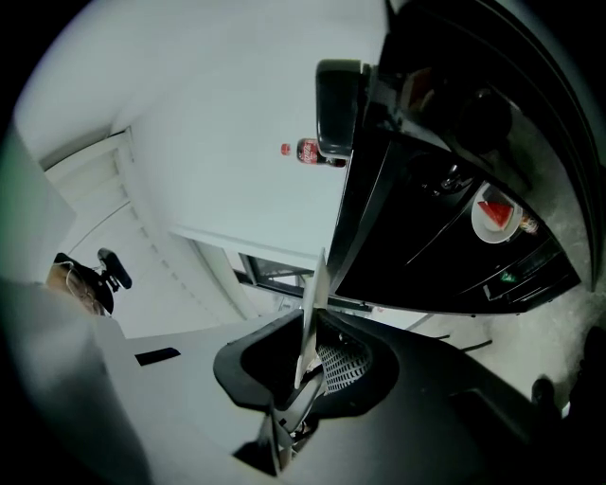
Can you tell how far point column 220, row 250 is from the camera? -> Point column 220, row 250 sits about 137.7 cm away.
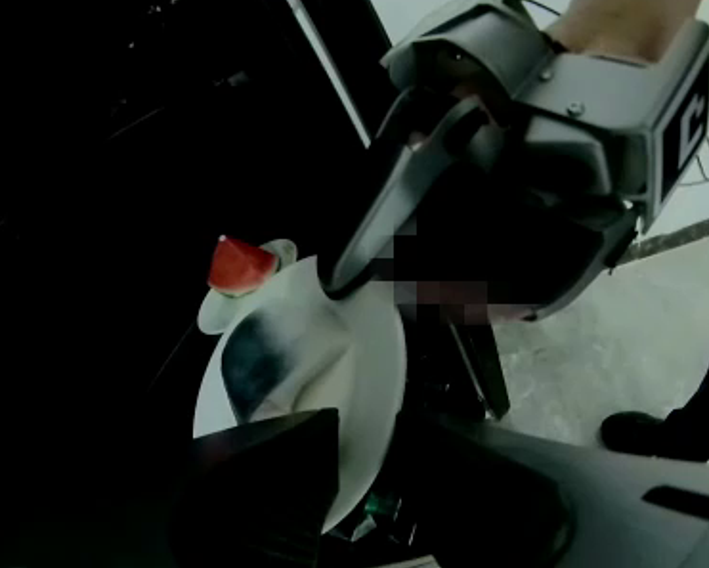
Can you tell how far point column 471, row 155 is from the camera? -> Point column 471, row 155 sits about 11.2 cm away.
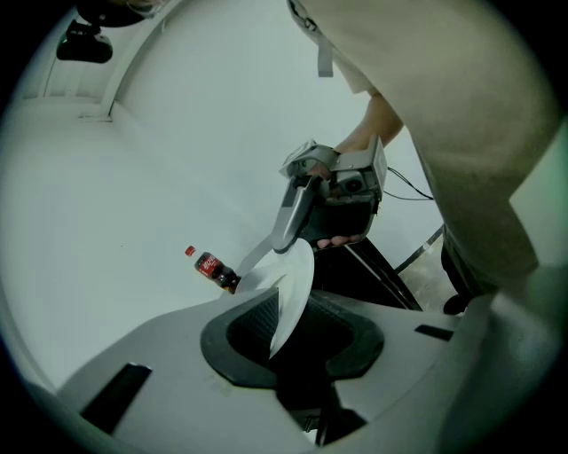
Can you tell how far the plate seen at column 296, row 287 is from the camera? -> The plate seen at column 296, row 287 sits about 10.1 cm away.
